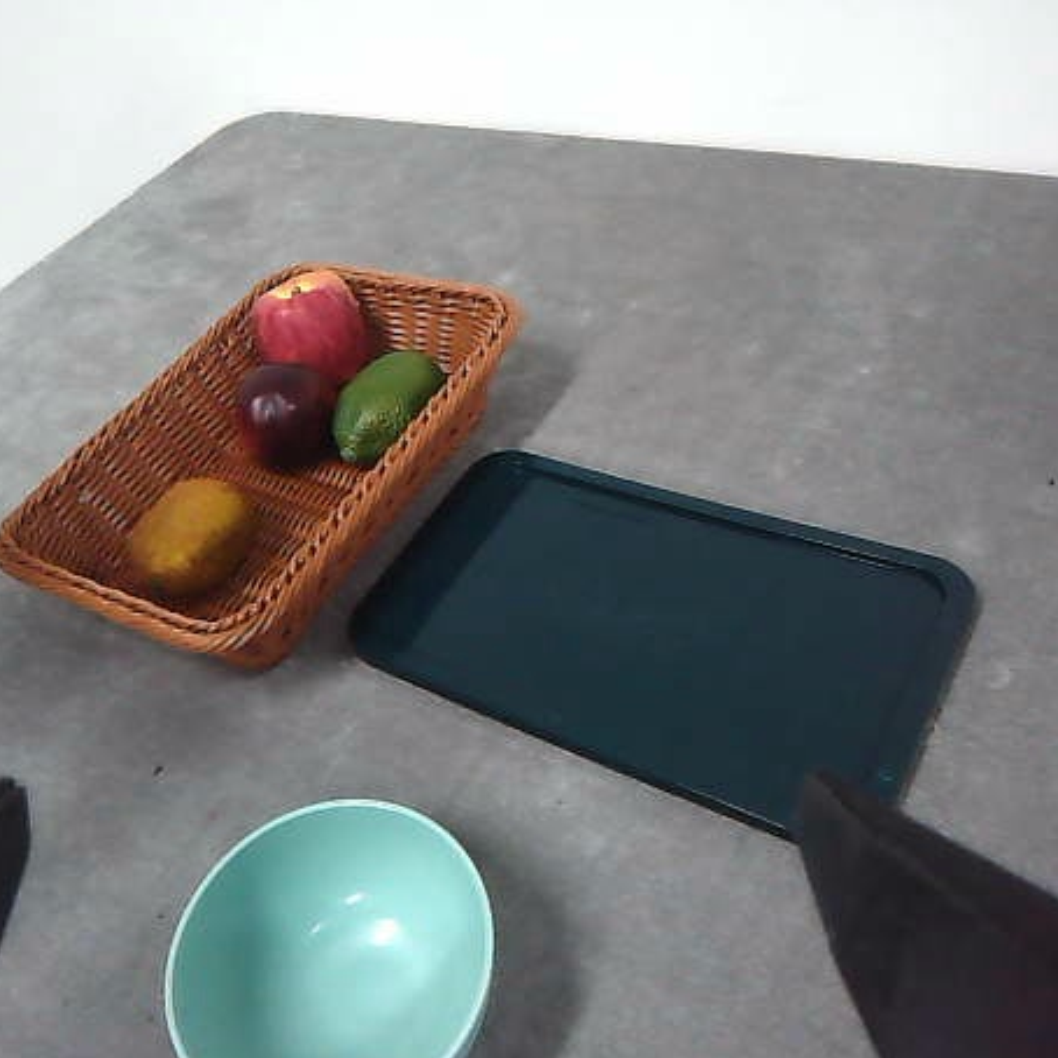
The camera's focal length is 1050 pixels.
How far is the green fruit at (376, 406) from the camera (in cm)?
60.7
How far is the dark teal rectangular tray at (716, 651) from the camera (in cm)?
52.2
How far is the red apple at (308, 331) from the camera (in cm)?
64.8
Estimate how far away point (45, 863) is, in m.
0.495
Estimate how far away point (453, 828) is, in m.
0.462
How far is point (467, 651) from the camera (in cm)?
52.2
